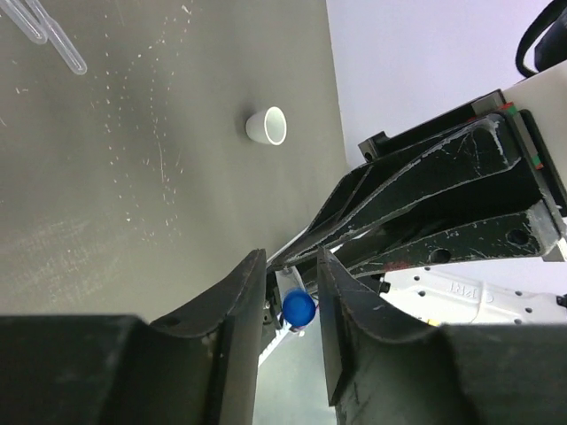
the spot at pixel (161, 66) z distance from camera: 33.1 centimetres
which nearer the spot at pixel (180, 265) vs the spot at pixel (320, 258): The spot at pixel (320, 258)
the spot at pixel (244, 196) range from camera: 44.0 centimetres
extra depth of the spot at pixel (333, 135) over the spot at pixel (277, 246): 12.6 centimetres
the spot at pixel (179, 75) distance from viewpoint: 34.8 centimetres
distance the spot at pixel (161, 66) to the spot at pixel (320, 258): 29.0 centimetres
